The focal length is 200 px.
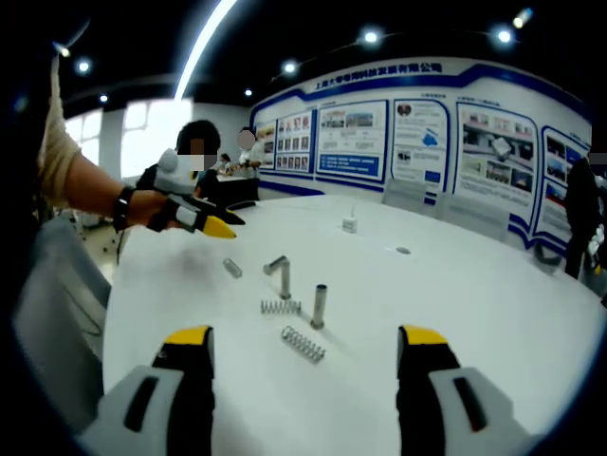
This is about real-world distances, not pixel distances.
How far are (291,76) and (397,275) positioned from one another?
406.4 cm

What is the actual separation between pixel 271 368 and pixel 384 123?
2502 millimetres

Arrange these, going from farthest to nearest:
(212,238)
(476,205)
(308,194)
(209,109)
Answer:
(209,109) > (308,194) > (476,205) > (212,238)

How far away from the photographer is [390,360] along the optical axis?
167 millimetres

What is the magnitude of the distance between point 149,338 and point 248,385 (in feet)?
0.438

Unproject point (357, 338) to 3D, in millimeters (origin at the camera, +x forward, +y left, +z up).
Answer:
(200, -58, -118)

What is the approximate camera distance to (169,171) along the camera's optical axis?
0.253 metres

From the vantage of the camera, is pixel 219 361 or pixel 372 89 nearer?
pixel 219 361

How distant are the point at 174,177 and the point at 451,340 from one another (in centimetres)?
46.2

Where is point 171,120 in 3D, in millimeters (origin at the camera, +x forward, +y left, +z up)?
(3110, 2997, 2545)

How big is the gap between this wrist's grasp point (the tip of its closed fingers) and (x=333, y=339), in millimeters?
96

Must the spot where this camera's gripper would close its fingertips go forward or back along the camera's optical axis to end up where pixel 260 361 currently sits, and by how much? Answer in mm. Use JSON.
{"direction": "forward", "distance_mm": 40}

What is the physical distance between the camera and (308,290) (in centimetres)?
29.0

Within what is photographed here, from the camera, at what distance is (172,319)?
0.194 m

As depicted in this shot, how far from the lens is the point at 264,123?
3827mm

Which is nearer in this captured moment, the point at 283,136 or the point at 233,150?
the point at 283,136

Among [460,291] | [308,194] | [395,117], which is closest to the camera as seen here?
[460,291]

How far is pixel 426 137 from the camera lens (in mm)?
1638

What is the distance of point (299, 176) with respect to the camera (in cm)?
330.4

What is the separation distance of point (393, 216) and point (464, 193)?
4.617 feet

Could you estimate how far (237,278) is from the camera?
0.304m

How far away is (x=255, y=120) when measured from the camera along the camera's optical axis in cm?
407.5

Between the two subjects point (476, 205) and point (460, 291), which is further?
point (476, 205)

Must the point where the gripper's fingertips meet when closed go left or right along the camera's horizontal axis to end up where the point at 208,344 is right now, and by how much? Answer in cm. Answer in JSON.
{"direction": "left", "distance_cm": 5.9}

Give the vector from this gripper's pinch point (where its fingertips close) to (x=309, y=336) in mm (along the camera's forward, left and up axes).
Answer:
(78, 0, -52)

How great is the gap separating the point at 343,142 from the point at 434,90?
4.679ft

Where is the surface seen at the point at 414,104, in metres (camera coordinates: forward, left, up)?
(1.604, -1.192, 1.429)
